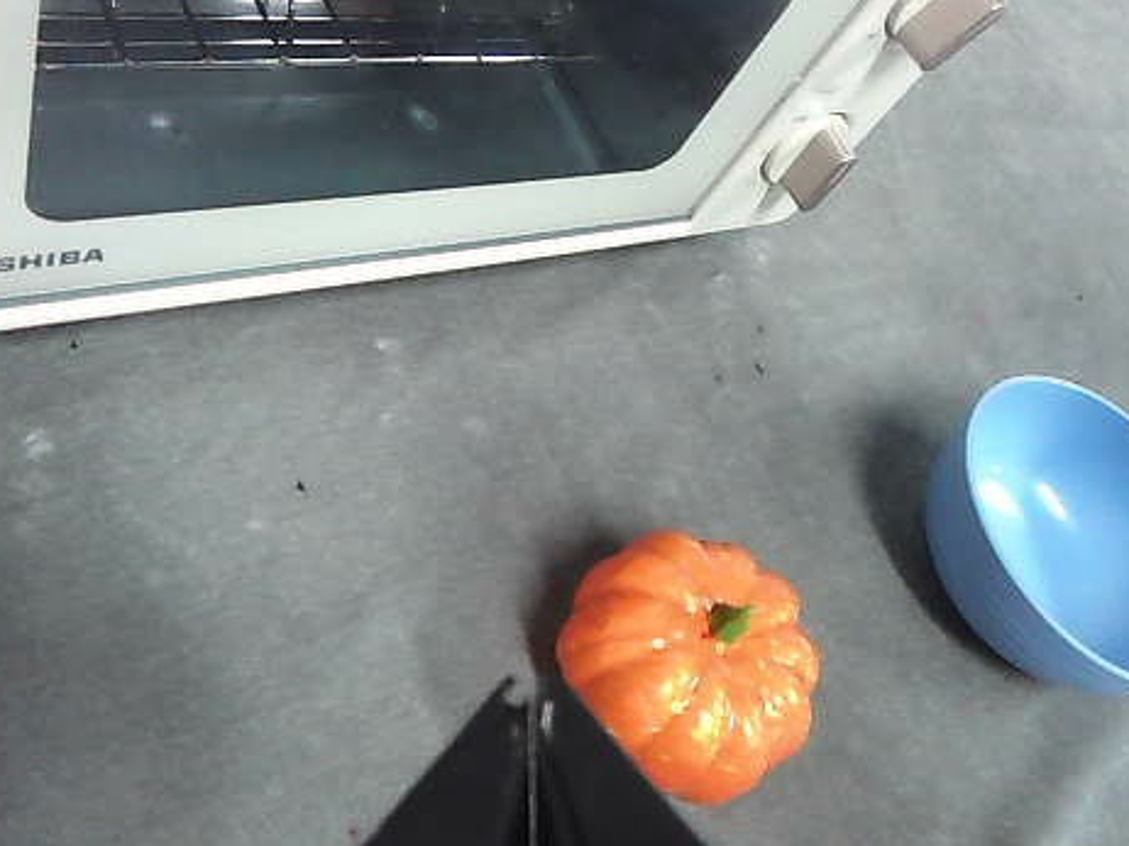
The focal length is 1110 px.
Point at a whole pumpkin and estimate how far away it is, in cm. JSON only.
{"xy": [687, 651], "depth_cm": 33.1}
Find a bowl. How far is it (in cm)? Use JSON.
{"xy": [1078, 546], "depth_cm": 50.0}
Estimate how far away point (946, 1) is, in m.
0.373
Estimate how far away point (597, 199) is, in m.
0.422
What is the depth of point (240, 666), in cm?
32.9
